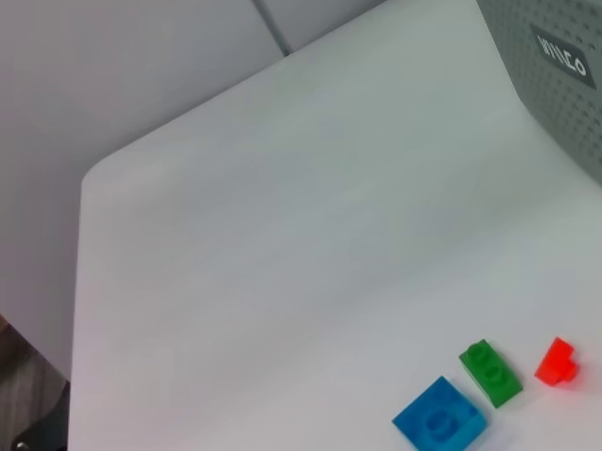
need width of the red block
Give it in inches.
0.6 inches

